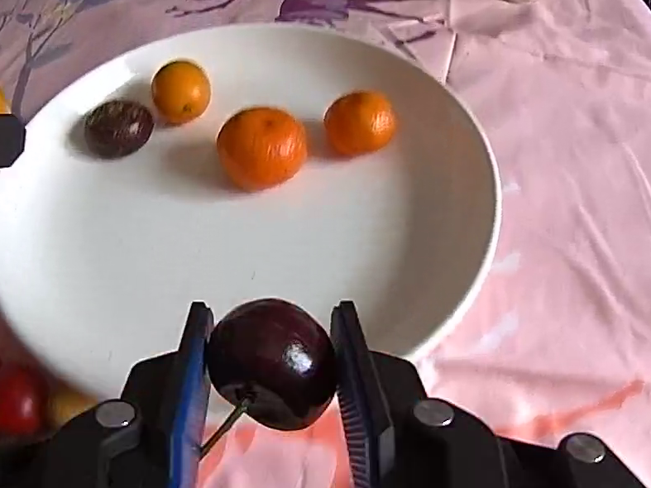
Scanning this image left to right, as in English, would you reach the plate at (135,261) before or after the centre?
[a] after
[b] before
[b] before

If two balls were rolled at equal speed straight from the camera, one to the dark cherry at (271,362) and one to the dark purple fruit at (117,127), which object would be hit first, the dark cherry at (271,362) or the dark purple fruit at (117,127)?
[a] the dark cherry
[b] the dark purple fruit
[a] the dark cherry

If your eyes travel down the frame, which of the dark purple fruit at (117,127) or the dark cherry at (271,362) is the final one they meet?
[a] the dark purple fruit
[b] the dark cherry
[b] the dark cherry

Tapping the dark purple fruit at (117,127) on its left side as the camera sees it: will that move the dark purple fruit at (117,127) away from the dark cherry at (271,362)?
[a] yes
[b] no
[b] no

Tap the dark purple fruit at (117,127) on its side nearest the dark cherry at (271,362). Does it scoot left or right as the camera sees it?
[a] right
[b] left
[b] left

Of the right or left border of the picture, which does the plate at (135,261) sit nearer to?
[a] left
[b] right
[a] left

